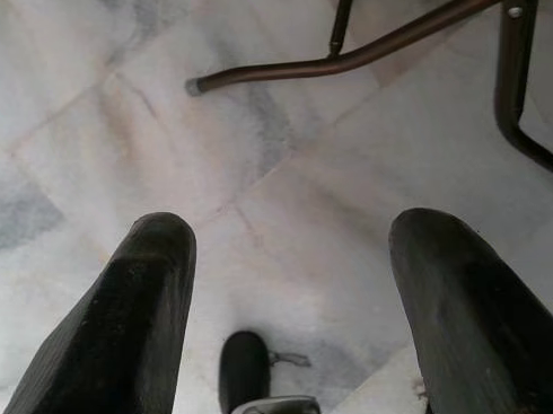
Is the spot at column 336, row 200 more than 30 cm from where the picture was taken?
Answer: yes
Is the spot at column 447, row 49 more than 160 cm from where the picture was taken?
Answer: no
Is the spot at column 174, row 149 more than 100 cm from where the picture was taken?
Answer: no
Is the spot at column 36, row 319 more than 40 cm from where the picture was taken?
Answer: yes
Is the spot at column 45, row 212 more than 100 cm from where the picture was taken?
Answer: no
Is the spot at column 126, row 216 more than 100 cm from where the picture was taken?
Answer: no
